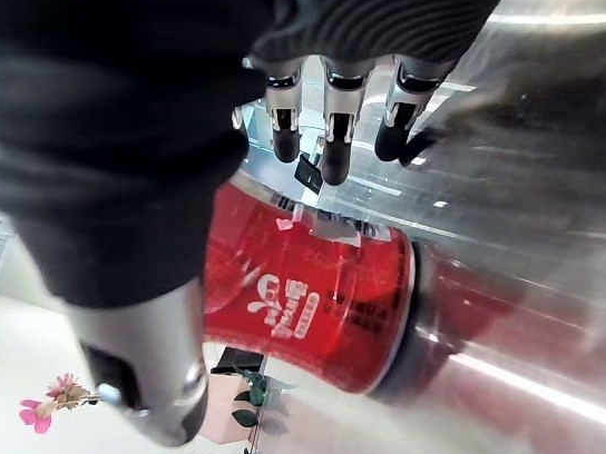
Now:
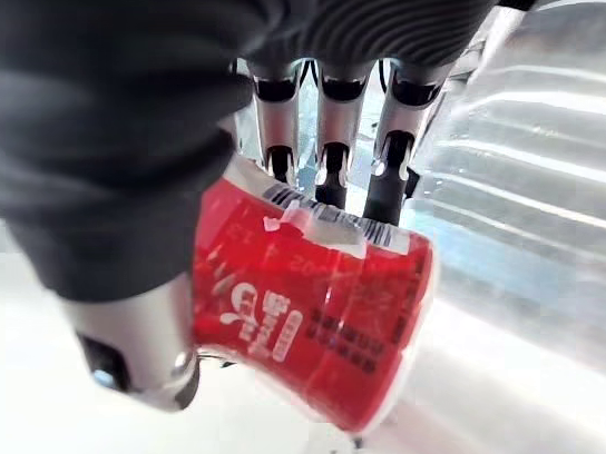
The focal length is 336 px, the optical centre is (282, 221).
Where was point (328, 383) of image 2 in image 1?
moved
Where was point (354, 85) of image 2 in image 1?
on the gripper
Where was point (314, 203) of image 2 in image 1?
on the gripper
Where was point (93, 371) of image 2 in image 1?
on the gripper
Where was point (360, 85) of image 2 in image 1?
on the gripper
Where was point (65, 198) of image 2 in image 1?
on the gripper
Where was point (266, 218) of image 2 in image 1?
moved
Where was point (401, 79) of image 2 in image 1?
on the gripper
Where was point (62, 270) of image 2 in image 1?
on the gripper
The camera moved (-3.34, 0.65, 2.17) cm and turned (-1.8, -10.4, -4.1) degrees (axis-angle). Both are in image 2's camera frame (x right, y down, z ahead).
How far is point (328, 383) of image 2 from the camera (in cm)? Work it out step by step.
Same point in image 1: it moved, so can't triangulate
Depth by eye ≈ 8.6 cm
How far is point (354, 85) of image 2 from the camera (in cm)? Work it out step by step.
Same point in image 1: it moves with the camera, so can't triangulate
Depth by eye ≈ 12.7 cm
